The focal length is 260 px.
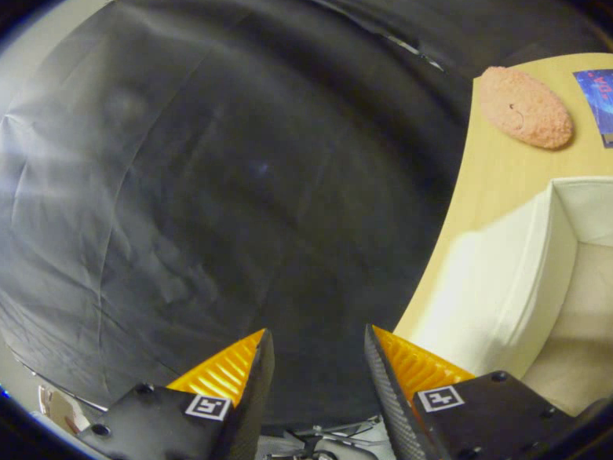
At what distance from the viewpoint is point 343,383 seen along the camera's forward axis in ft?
1.929

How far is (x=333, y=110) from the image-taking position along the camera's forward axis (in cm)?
48.9

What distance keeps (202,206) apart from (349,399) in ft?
2.362

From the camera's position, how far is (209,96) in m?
0.442

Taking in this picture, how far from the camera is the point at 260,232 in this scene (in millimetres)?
505

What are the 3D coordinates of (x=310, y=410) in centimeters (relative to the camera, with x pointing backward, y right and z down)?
(-57.3, 0.3, 60.1)

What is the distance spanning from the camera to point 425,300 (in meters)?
0.445

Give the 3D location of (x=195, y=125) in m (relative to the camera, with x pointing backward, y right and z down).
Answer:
(-0.445, -0.226, -0.239)

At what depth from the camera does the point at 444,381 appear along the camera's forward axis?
0.241 ft

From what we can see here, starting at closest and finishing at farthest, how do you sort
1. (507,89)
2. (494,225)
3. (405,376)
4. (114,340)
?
1. (405,376)
2. (507,89)
3. (494,225)
4. (114,340)

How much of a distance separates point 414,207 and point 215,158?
0.451 metres

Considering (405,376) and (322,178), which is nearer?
(405,376)

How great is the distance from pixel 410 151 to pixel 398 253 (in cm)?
28.0

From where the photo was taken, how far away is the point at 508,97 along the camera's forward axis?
24.2 cm

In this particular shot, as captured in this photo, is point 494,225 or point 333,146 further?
point 333,146

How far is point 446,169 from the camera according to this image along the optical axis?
557mm

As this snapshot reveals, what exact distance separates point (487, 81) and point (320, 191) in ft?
1.358

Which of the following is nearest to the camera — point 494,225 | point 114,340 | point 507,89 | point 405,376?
point 405,376

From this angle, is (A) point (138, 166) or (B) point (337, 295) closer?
(A) point (138, 166)

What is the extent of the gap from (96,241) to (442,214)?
812mm

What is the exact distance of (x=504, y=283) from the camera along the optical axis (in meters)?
0.290

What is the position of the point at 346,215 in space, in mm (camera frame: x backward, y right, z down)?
(-540, 84, -35)

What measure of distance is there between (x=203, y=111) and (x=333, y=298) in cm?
54.7
